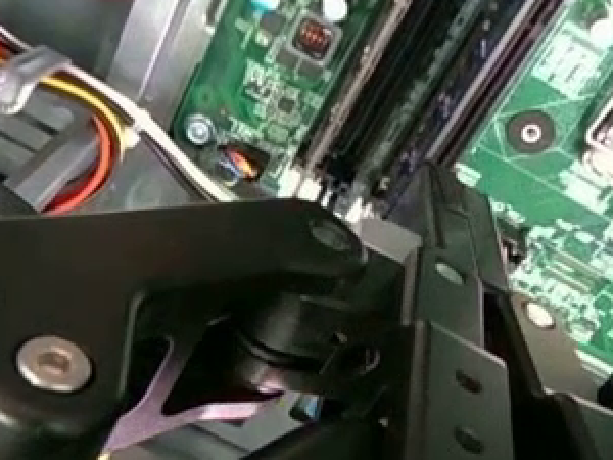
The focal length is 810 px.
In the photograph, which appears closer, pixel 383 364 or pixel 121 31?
pixel 383 364

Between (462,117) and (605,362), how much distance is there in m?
0.09

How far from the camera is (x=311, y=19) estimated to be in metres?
0.19

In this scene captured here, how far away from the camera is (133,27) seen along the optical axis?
8.39 inches

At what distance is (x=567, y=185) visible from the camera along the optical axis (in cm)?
20.7

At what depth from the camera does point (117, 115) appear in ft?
0.67

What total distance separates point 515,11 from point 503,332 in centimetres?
8.7

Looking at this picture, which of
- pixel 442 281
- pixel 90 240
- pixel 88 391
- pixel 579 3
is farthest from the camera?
pixel 579 3

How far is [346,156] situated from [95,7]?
7.9cm

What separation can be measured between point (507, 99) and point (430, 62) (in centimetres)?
2.3

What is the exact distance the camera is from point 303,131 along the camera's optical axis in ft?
0.70

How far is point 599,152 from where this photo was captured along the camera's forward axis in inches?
7.80

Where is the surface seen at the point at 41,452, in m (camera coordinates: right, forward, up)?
(-0.023, 0.072, -0.019)

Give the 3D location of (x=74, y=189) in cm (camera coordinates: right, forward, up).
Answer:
(-5.5, 19.9, 1.0)

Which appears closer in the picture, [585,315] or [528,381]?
[528,381]

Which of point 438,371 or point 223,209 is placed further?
point 223,209

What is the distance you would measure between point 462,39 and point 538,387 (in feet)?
0.34

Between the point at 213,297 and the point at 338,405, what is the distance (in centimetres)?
2.5

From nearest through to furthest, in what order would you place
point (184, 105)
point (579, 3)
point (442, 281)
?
point (442, 281)
point (579, 3)
point (184, 105)

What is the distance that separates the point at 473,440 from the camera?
84mm

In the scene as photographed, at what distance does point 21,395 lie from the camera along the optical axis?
7.2 centimetres

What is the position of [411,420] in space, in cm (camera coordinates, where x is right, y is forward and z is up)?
(1.1, 8.2, -2.0)

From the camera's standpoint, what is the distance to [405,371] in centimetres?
9.3
